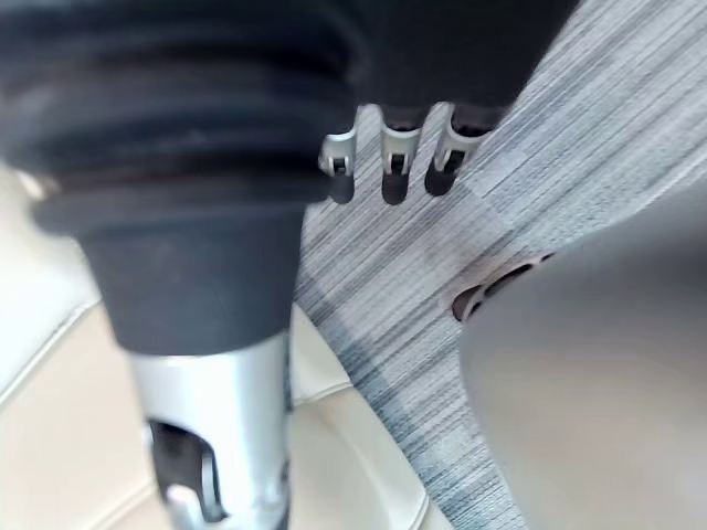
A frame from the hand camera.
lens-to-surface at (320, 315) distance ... 25.7in
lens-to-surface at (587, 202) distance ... 20.4in
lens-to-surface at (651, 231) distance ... 5.2in
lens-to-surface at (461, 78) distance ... 2.5in
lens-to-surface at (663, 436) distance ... 3.9in
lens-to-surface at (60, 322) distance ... 13.0in
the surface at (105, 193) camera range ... 1.5in
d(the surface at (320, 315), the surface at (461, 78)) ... 23.7in
